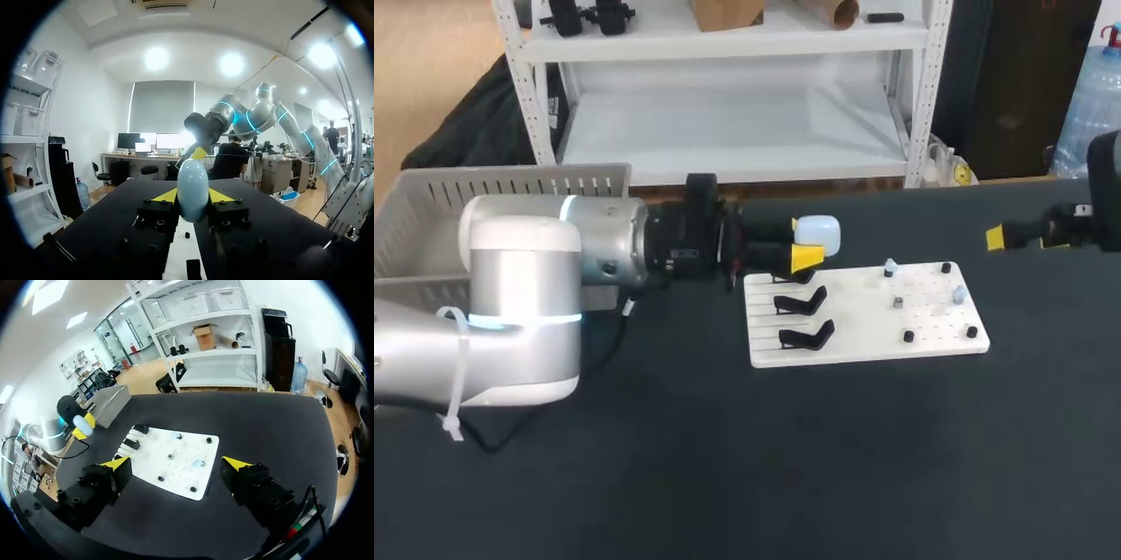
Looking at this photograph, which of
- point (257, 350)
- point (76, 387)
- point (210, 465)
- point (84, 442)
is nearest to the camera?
point (210, 465)

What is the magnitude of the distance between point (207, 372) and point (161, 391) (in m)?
0.77

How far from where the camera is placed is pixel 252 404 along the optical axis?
12.79 inches

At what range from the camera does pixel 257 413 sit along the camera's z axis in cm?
29.7

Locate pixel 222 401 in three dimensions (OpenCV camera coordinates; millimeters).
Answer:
(135, -47, 374)

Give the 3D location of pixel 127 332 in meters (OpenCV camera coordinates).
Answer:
(-1.698, -2.749, 3.097)

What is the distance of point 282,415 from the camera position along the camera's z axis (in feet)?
0.85

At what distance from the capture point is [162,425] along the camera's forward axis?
1.264 ft

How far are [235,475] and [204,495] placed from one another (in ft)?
0.58

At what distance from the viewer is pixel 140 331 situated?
3022mm

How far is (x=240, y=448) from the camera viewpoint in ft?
0.83

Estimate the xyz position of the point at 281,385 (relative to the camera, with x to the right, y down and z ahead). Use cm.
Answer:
(125.7, -37.3, 111.0)

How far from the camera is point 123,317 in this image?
266.5 centimetres

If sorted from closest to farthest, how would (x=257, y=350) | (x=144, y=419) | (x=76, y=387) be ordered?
(x=144, y=419) < (x=257, y=350) < (x=76, y=387)

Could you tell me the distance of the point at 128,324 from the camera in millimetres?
2838

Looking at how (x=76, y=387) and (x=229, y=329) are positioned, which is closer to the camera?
(x=229, y=329)

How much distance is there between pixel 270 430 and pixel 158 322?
2.13 m

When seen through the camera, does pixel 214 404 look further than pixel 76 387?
No

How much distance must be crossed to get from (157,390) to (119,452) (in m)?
1.85

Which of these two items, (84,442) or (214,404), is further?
(84,442)

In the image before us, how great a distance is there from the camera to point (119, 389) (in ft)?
2.01

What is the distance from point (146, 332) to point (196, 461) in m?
3.98

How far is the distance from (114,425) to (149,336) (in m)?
3.71
